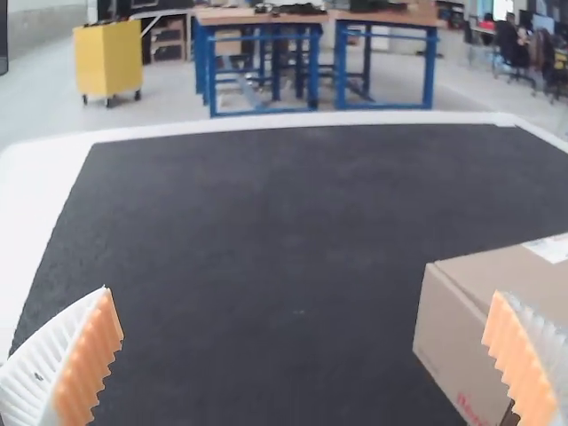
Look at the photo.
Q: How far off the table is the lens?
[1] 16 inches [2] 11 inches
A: 2
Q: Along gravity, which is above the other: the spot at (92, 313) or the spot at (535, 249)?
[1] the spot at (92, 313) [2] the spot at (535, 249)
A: 1
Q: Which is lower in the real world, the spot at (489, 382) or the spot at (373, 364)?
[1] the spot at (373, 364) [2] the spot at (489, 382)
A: 1
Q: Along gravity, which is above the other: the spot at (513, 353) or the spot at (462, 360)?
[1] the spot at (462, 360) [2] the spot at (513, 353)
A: 2
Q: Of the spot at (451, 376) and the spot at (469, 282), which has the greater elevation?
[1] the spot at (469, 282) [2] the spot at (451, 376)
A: 1
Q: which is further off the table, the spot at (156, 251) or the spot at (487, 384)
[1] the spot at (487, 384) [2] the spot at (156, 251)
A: 1
